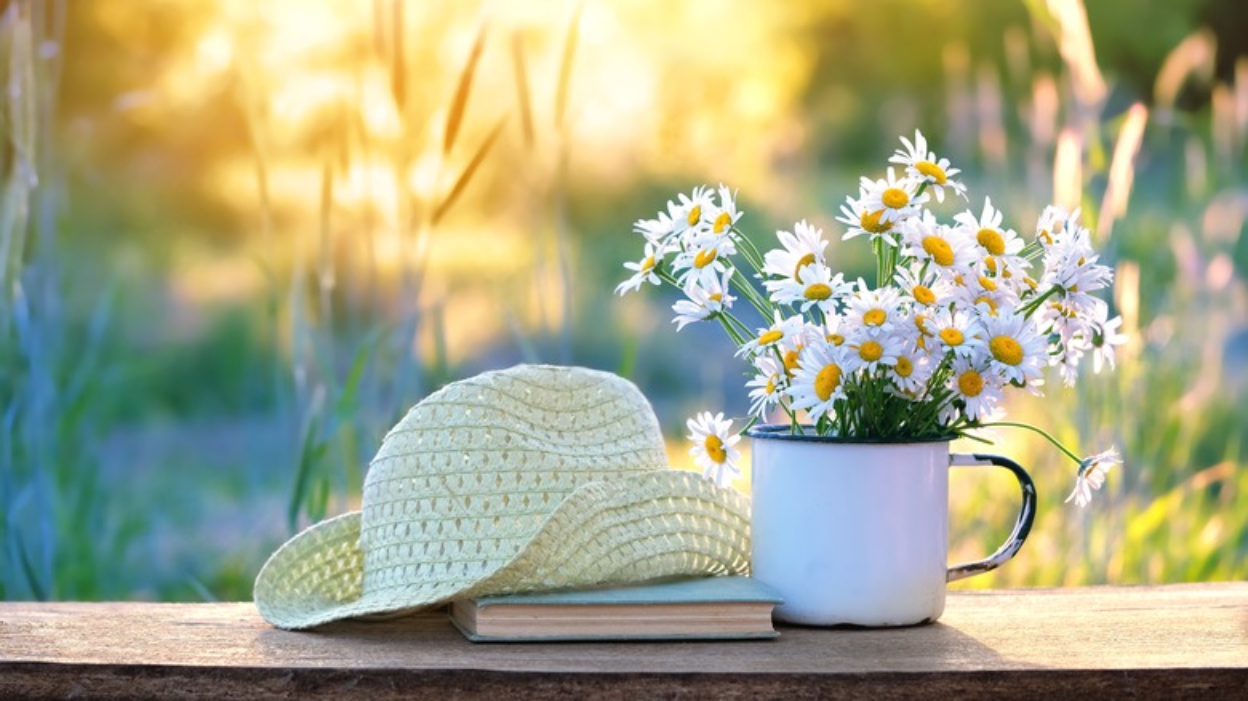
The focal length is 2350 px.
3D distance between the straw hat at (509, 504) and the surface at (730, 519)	13cm
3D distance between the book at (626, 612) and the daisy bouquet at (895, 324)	20cm
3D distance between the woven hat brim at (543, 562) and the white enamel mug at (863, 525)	16cm
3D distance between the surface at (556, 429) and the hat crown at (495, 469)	6cm
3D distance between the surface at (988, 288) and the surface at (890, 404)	8cm
